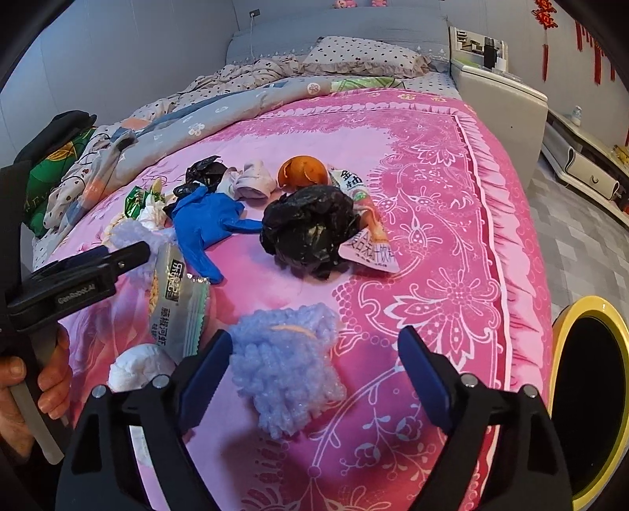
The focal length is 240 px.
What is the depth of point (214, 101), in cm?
72.4
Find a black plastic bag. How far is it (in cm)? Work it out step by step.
Position in the image: (306, 224)
Edge pixels: (287, 264), (330, 186)
Size in pixels = √((330 − 287)² + (264 − 186)²) = 89 px
Physical size ≈ 5.8 cm
Depth = focal length × physical size / size in pixels = 240 × 5.8 / 89 = 15.6 cm
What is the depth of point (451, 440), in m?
0.044
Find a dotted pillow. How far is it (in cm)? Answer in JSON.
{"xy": [359, 63], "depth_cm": 103.6}
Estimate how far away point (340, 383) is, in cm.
11.4
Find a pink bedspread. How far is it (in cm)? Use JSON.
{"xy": [470, 282], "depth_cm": 14.5}
